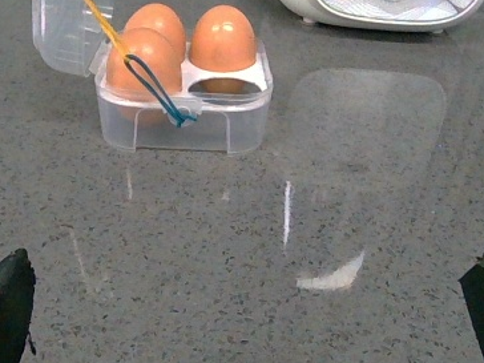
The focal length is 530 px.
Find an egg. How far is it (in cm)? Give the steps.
Location: (158, 17)
Opposite edges: (135, 12), (185, 37)
Apparent size = sqrt((185 - 135)^2 + (37 - 12)^2) = 56 px
Physical size ≈ 3.4 cm
Depth = focal length * physical size / apparent size = 530 * 3.4 / 56 = 32.2 cm
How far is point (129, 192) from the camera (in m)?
0.270
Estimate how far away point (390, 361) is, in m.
0.191
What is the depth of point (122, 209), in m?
0.257
